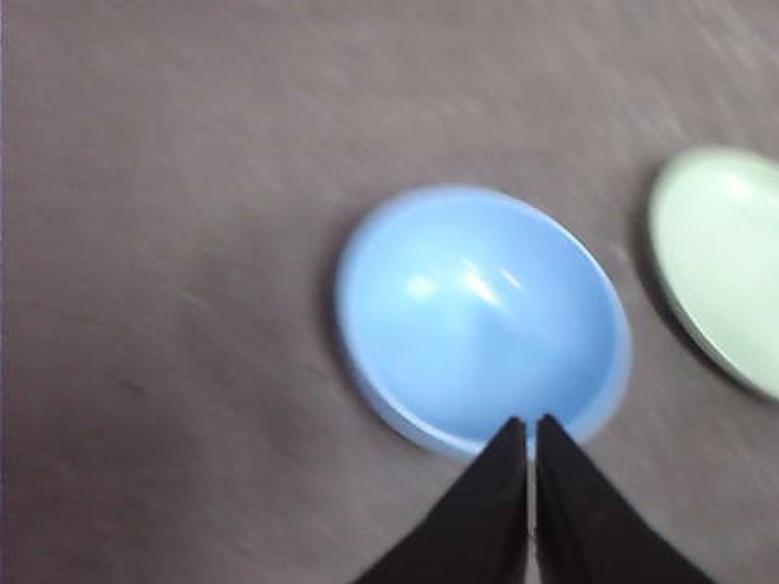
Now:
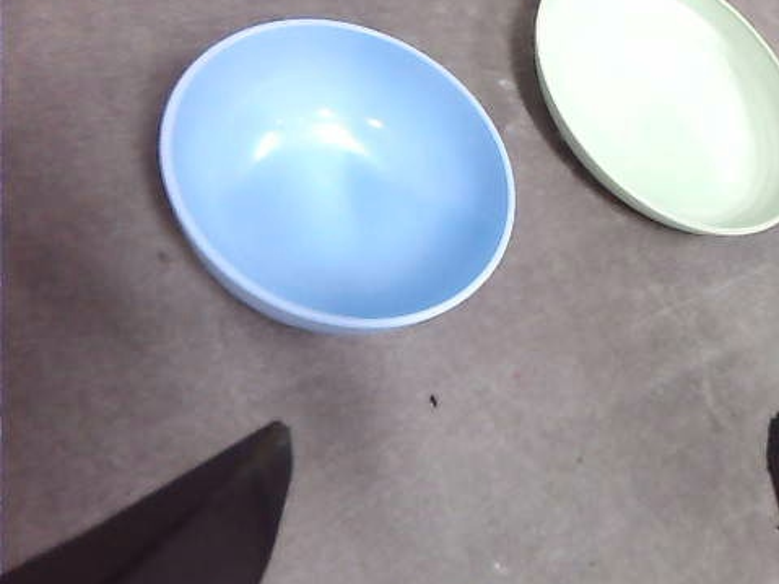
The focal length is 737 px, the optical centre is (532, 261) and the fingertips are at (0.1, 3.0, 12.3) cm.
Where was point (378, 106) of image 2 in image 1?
[516, 266]
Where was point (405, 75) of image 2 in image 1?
[543, 241]
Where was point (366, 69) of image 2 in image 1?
[510, 236]
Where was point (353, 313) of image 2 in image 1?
[470, 438]
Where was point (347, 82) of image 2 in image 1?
[493, 243]
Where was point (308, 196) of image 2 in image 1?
[449, 336]
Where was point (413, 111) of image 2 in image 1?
[546, 272]
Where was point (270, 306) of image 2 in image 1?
[406, 423]
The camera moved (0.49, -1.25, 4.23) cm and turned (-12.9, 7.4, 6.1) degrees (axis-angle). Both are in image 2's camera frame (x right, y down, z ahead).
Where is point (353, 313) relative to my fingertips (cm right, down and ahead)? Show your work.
Match in image 1: (470, 438)
Lens distortion: small
Without the rotation = (470, 438) rotated by (12.9, -7.4, -6.1) degrees = (386, 281)
Parallax in x = 386 − 353 = 33 px
Pixels from centre = 386 − 532 = -146 px
Depth = (focal length × move right − pixels from centre × move ahead) ÷ parallax = (737 × 0.49 − (-146) × 4.23) ÷ 33 = (361.13 − (-617.58)) ÷ 33 = 978.71 ÷ 33 = 29.7 cm
Right of the camera = (x − centre x) × depth ÷ focal length = (353 − 532) × 29.7 ÷ 737 = -7.2 cm
Down from the camera = (y − centre y) × depth ÷ focal length = (313 − 261) × 29.7 ÷ 737 = 2.1 cm
Offset = (right, down, depth) − fingertips = (-7.2, 2.1, 29.7) − (0.1, 3.0, 12.3) = (-7.3, -0.9, 17.4) cm
Is that point where the fingertips would close? no
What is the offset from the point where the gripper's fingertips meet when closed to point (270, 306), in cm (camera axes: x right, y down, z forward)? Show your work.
Match in image 1: (406, 423)
Lens distortion: small
Without the rotation = (406, 423) rotated by (12.9, -7.4, -6.1) degrees = (319, 274)
Parallax in x = 319 − 270 = 49 px
Pixels from centre = 319 − 532 = -213 px
Depth = (focal length × move right − pixels from centre × move ahead) ÷ parallax = (737 × 0.49 − (-213) × 4.23) ÷ 49 = (361.13 − (-900.99)) ÷ 49 = 1262.12 ÷ 49 = 25.8 cm
Right of the camera = (x − centre x) × depth ÷ focal length = (270 − 532) × 25.8 ÷ 737 = -9.2 cm
Down from the camera = (y − centre y) × depth ÷ focal length = (306 − 261) × 25.8 ÷ 737 = 1.6 cm
Offset = (right, down, depth) − fingertips = (-9.2, 1.6, 25.8) − (0.1, 3.0, 12.3) = (-9.3, -1.4, 13.5) cm
Is that point where the fingertips would close? no
